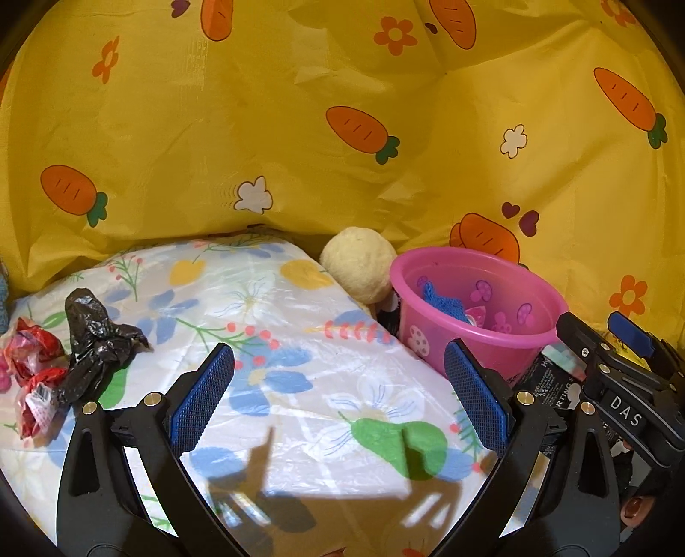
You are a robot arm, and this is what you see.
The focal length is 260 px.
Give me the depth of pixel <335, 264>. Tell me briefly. Roughly 0.438 metres from the viewpoint.
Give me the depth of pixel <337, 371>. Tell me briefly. Roughly 0.245 metres from the viewpoint.
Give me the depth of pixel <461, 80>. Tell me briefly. Roughly 0.396 metres from the viewpoint.
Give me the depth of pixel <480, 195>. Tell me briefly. Roughly 0.437 metres from the viewpoint.
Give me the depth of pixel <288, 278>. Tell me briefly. Roughly 0.359 metres from the viewpoint.
